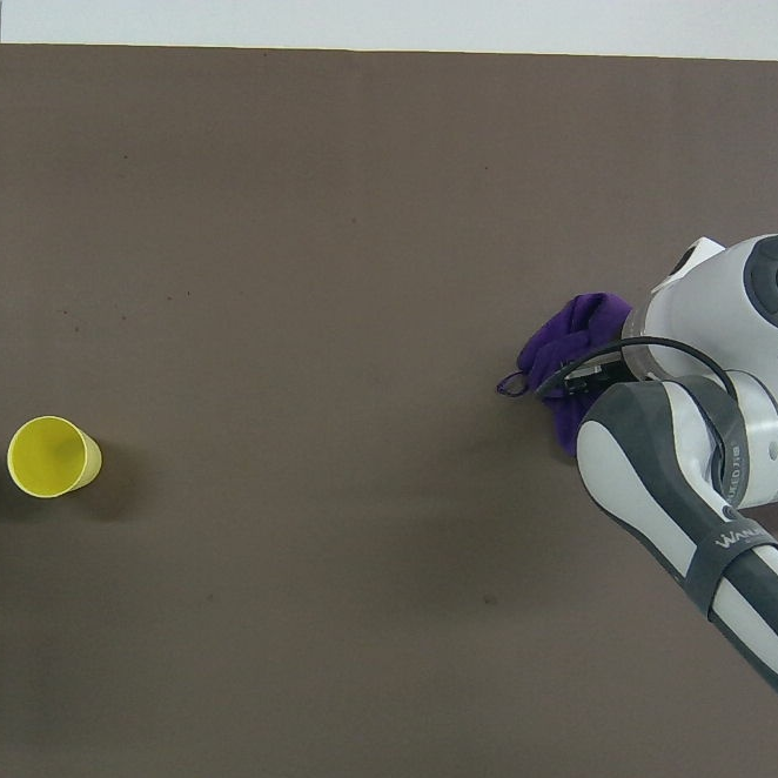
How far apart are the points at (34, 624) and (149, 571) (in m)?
0.131
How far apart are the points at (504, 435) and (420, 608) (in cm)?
20.3
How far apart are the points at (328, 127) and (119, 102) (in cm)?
23.2
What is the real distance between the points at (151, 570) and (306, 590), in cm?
16.4
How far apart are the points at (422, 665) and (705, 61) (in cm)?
72.8
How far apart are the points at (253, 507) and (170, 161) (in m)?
0.389
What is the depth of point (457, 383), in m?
0.853
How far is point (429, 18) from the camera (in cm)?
88.9
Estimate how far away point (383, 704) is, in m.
0.825
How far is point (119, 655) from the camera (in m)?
0.836
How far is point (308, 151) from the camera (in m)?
0.879
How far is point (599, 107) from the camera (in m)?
0.884
